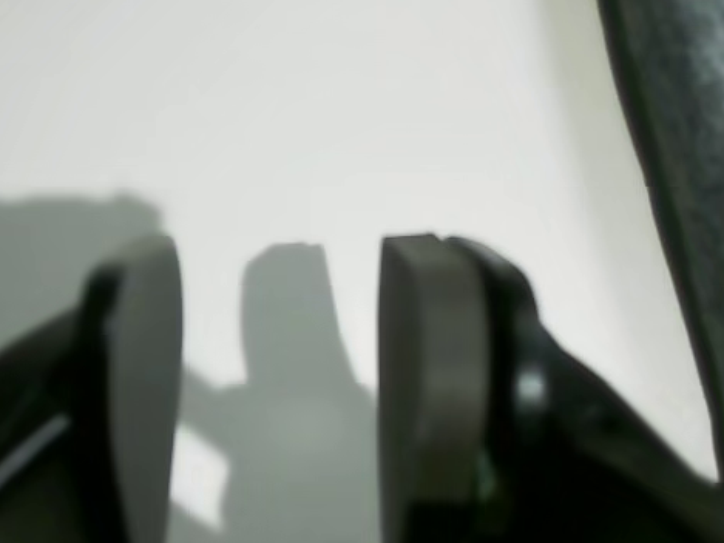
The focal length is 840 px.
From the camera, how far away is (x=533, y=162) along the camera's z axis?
17.6cm

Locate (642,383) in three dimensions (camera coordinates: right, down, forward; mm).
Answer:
(55, 23, 170)

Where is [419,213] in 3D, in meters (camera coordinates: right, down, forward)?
(0.011, -0.011, 0.174)

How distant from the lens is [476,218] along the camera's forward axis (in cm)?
17.4

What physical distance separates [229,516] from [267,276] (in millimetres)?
49

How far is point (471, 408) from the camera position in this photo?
0.084m

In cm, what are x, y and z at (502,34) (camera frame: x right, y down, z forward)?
(2.8, -4.8, 18.1)

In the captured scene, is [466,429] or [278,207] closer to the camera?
[466,429]

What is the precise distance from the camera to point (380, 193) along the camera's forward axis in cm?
17.4

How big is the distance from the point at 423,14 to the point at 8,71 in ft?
0.287

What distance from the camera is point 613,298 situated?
0.565ft

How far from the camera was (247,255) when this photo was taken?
172mm

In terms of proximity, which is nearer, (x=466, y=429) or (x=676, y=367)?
(x=466, y=429)

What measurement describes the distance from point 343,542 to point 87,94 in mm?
106

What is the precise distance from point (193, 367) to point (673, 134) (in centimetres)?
10.7

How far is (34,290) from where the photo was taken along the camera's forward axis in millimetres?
169

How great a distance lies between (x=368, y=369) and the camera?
16.9 centimetres

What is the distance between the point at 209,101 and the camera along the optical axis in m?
0.177

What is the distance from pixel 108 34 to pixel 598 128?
103 millimetres

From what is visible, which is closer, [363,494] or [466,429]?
[466,429]

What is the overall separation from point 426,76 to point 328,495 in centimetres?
8.8
